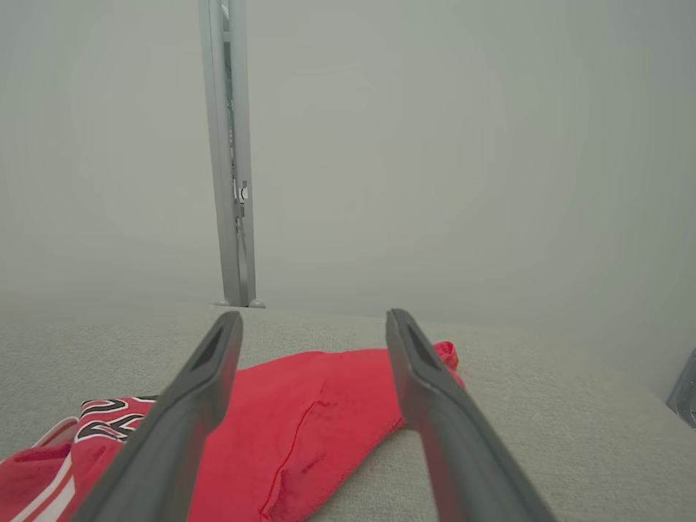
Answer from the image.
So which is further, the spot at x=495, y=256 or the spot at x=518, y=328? spot at x=495, y=256
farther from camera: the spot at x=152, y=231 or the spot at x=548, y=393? spot at x=152, y=231
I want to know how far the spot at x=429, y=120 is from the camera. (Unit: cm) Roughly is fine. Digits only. 64
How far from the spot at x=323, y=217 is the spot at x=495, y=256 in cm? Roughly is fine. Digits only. 34
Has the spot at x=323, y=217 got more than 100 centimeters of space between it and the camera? No
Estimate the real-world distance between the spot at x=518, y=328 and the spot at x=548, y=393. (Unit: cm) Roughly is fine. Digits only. 15
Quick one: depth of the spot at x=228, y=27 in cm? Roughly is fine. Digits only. 59
